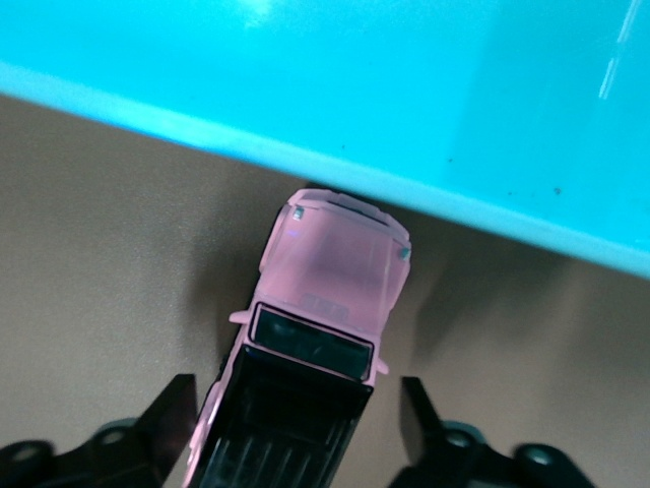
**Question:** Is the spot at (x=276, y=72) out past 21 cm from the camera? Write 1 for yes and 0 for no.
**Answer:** 0

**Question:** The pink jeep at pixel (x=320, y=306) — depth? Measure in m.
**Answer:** 0.122 m

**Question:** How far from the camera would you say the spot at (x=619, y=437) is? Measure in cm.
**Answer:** 18.2 cm

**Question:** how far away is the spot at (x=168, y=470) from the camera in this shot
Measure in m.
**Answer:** 0.125 m

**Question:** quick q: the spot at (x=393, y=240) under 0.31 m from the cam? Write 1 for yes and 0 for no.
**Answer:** 1

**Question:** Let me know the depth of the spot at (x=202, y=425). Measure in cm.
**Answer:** 12.8 cm

